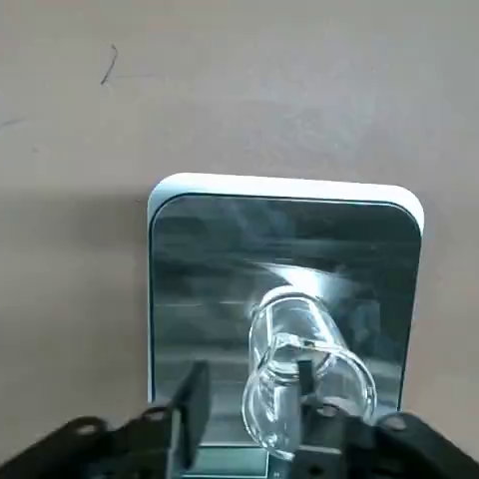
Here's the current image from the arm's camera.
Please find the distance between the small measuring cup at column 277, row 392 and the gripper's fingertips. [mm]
11mm
